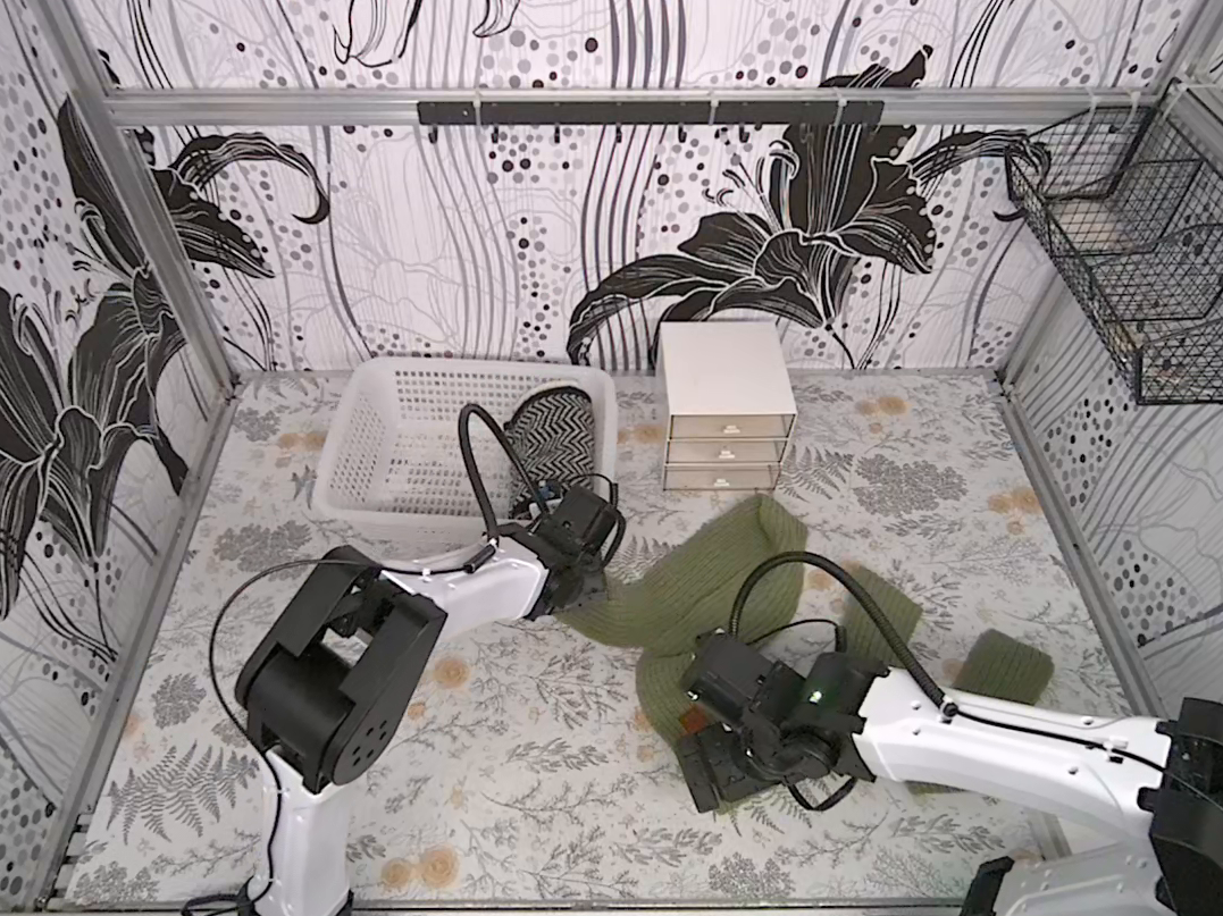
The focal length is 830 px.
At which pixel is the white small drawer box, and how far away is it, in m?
(729, 394), 1.020 m
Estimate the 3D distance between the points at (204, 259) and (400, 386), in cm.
30.8
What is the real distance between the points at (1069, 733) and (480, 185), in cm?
85.0
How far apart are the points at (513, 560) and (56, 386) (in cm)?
56.4
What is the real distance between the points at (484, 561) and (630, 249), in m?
0.61
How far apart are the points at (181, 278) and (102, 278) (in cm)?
14.4
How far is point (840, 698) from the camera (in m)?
0.60
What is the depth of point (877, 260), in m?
1.13
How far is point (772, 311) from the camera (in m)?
1.19
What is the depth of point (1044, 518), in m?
1.08
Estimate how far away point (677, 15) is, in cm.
88.4
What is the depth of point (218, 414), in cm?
125.7
